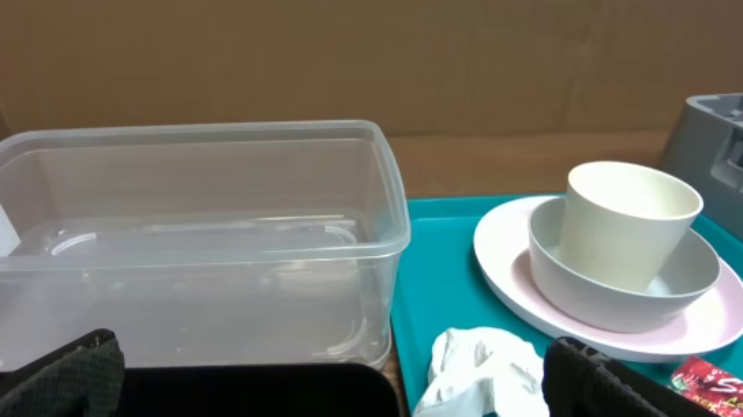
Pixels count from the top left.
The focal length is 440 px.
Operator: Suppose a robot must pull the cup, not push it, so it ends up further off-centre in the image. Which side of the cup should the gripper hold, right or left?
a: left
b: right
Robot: b
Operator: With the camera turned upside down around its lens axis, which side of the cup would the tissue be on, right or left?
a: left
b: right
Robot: b
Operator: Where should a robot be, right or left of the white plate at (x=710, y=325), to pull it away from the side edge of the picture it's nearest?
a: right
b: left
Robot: b
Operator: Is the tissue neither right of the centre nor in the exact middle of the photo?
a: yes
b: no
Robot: b
